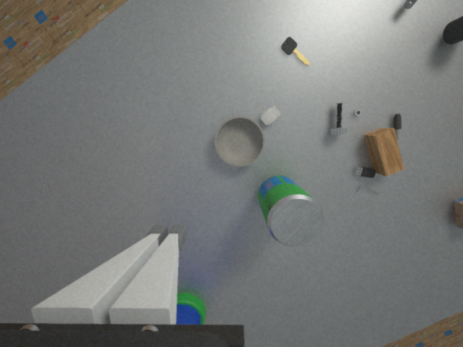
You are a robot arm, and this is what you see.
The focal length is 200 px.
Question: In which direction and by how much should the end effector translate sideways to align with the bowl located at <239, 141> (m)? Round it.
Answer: Right 0.05 m.

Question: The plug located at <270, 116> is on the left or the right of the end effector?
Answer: Right.

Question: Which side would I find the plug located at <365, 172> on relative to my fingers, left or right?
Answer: Right.

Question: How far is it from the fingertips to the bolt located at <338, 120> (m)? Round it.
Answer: 0.31 m.

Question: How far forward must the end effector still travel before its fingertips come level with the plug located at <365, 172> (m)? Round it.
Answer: 0.22 m.

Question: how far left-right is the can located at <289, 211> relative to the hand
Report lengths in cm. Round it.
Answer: Right 11 cm.

